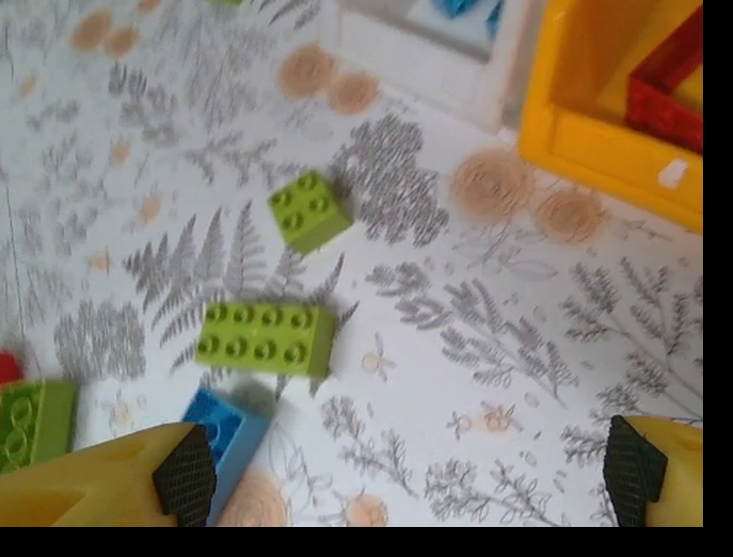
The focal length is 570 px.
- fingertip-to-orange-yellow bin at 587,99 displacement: right by 9 cm, up by 1 cm, forward by 20 cm
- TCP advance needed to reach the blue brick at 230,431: 13 cm
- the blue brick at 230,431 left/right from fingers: left by 8 cm
